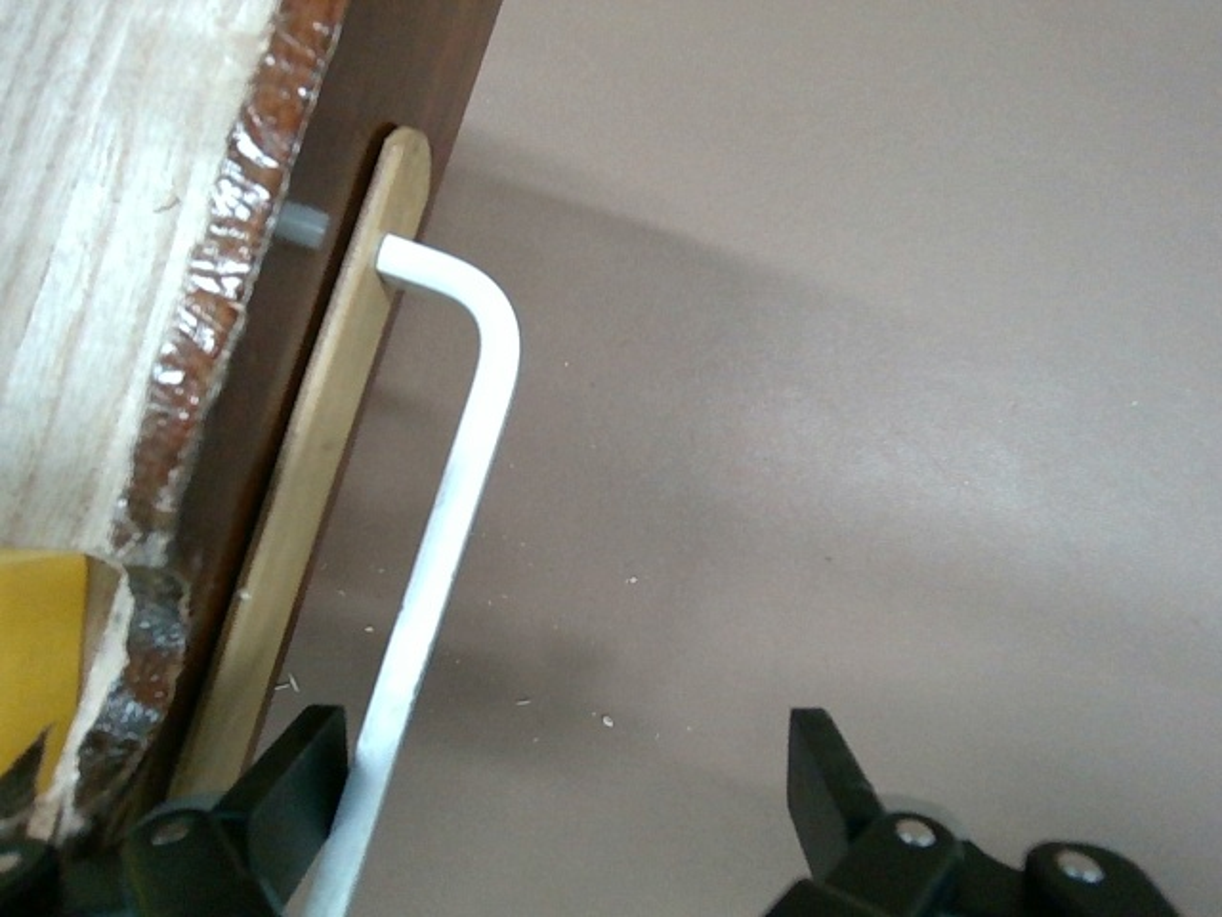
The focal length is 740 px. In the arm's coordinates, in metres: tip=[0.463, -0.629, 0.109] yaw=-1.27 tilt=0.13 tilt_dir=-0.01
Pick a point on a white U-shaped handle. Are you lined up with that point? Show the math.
White U-shaped handle: at (405, 262)
Spot straight below the gripper: (578, 642)
Error right in the picture ≈ -0.030 m
Error up in the picture ≈ 0.100 m
Picture right, in the arm's axes = (cos(yaw), sin(yaw)) = (cos(-1.27), sin(-1.27)) = (0.296, -0.955)
Picture up, in the arm's axes = (-sin(yaw), cos(yaw)) = (0.955, 0.296)
Move = error right × picture right + error up × picture up = -0.030 × (0.296, -0.955) + 0.100 × (0.955, 0.296) = (0.087, 0.058) m
New position = tip + move = (0.463, -0.629) + (0.087, 0.058) = (0.550, -0.571) m
Distance to move = √(0.087² + 0.058²) = 0.105 m
Lined up (within 0.02 m)? 0.105 ≥ 0.02, so no
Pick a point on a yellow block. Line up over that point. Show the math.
Yellow block: at (41, 583)
Spot straight below the gripper: (578, 642)
Error right in the picture ≈ -0.081 m
Error up in the picture ≈ 0.044 m
Picture right, in the arm's axes = (cos(yaw), sin(yaw)) = (cos(-1.27), sin(-1.27)) = (0.296, -0.955)
Picture up, in the arm's axes = (-sin(yaw), cos(yaw)) = (0.955, 0.296)
Move = error right × picture right + error up × picture up = -0.081 × (0.296, -0.955) + 0.044 × (0.955, 0.296) = (0.018, 0.090) m
New position = tip + move = (0.463, -0.629) + (0.018, 0.090) = (0.481, -0.539) m
Distance to move = √(0.018² + 0.090²) = 0.092 m
Lined up before the move (within 0.02 m)? 0.092 ≥ 0.02, so no
